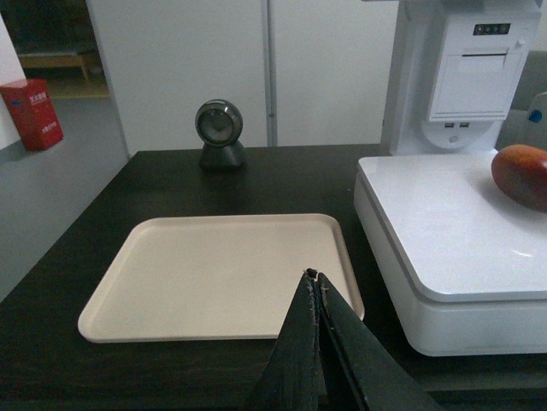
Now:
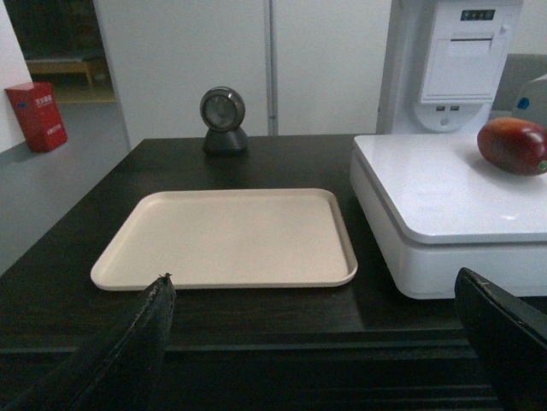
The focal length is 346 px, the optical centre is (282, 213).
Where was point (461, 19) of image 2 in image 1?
[474, 33]
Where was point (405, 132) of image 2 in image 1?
[412, 151]
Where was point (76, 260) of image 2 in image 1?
[64, 303]
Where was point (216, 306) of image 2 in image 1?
[213, 360]
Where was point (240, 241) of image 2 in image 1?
[239, 278]
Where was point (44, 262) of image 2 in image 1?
[30, 305]
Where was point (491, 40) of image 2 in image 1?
[505, 55]
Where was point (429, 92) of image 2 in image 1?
[438, 109]
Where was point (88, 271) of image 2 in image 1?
[76, 318]
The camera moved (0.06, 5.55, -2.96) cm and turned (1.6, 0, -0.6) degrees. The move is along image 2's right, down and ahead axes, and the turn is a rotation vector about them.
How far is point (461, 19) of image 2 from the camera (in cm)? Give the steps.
In image 1: (474, 33)
Lens distortion: small
Corrected for the turn = (474, 33) rotated by (-1.6, 0, 0.6) degrees = (473, 47)
Disparity in y = 47 - 19 = 28 px
Pixels from centre = 47 - 213 = -166 px
Depth = (focal length · move down - pixels from centre · move ahead) / disparity = (346 · 5.55 - (-166) · (-2.96)) / 28 = (1920.3 - 491.36) / 28 = 1428.94 / 28 = 51.0 cm
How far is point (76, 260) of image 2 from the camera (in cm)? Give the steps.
In image 1: (64, 303)
Lens distortion: small
Corrected for the turn = (64, 303) rotated by (-1.6, 0, 0.6) degrees = (61, 311)
Disparity in y = 311 - 260 = 51 px
Pixels from centre = 311 - 213 = 98 px
Depth = (focal length · move down - pixels from centre · move ahead) / disparity = (346 · 5.55 - 98 · (-2.96)) / 51 = (1920.3 - (-290.08)) / 51 = 2210.38 / 51 = 43.3 cm
